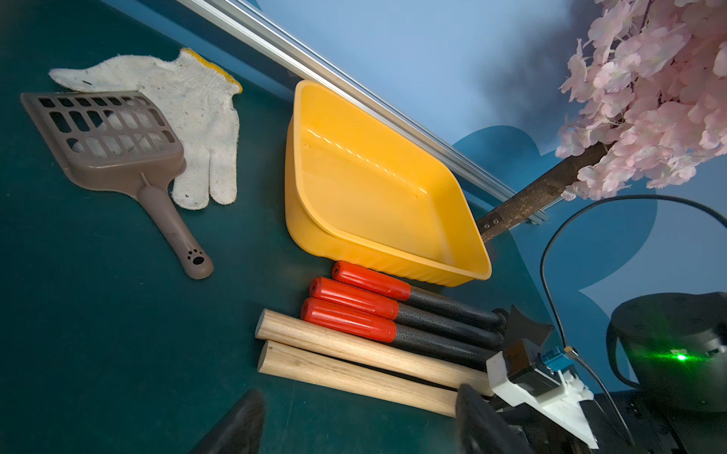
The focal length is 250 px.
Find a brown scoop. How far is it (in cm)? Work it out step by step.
Pixel: (112, 140)
Opposite edges: (82, 93), (198, 279)
Apparent span = √((198 − 82)² + (279 − 93)²) = 219 px
Physical span ≈ 17.4 cm
Distance from the camera = focal length × physical span ÷ apparent span = 250 × 17.4 ÷ 219 = 19.9 cm
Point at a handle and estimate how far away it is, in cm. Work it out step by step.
Pixel: (152, 196)
Opposite edges: (144, 185), (206, 277)
Apparent span = √((206 − 144)² + (277 − 185)²) = 111 px
Physical span ≈ 9.0 cm
Distance from the camera = focal length × physical span ÷ apparent span = 250 × 9.0 ÷ 111 = 20.3 cm
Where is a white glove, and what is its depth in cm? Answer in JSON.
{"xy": [190, 89], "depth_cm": 29.2}
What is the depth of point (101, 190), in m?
0.202
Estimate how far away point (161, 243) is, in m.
0.214
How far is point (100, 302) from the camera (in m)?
0.176
